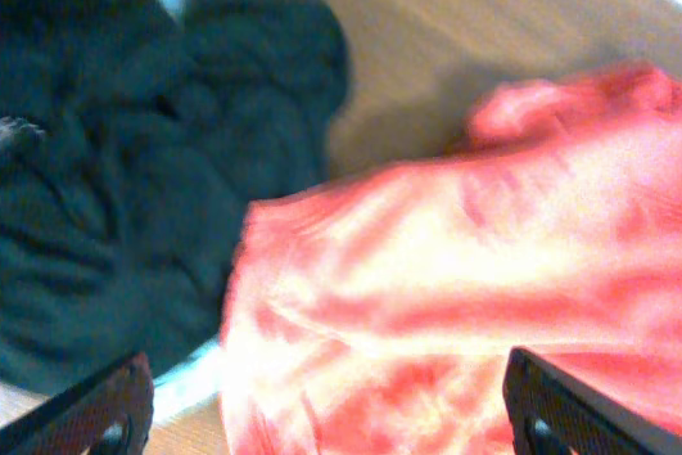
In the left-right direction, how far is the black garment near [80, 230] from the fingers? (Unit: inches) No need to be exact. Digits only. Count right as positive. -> -5
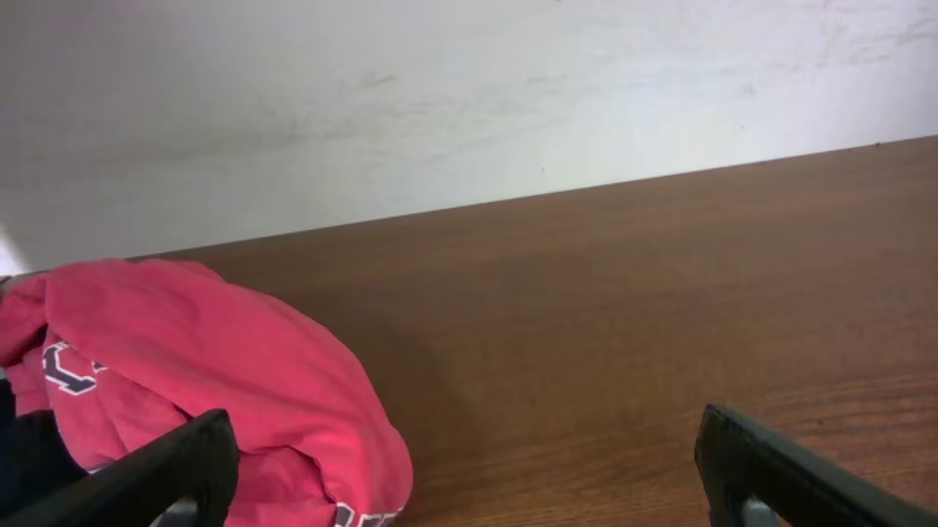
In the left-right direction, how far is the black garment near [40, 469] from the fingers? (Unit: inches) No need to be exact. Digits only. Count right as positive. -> -9
